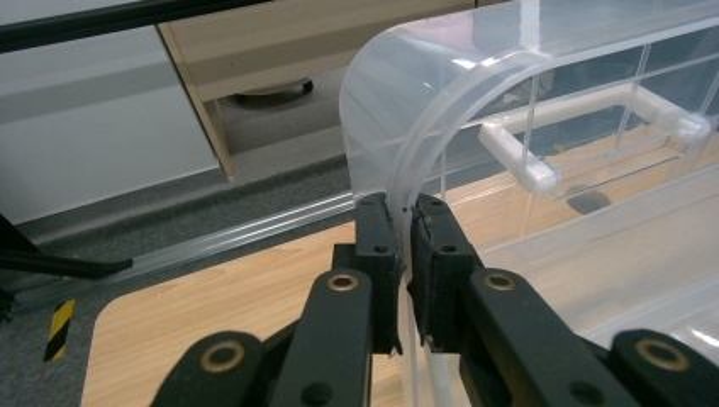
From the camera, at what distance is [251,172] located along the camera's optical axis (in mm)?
1458

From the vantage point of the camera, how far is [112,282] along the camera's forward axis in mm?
1120

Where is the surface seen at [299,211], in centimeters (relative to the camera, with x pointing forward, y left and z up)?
(128.8, 21.2, -2.8)

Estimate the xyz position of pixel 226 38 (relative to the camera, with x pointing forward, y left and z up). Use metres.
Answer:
(1.138, 0.416, 0.513)

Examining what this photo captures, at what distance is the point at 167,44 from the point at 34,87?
36.5 centimetres

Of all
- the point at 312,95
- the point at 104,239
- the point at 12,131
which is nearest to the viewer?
the point at 12,131

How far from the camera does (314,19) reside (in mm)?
1200

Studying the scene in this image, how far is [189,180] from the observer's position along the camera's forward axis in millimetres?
1373

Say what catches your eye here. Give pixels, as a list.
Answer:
- thin curved lid wall (399, 144)

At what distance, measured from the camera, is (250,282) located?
38.6 centimetres

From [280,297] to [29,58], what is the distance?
1.09 m

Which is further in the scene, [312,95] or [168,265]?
[312,95]

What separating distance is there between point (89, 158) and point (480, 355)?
144.3 centimetres

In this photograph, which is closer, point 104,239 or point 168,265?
point 168,265

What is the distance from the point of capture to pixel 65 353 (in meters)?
0.97

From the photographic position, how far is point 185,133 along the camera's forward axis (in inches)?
49.30

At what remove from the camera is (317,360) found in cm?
5.3

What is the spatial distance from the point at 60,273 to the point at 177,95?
0.63 meters
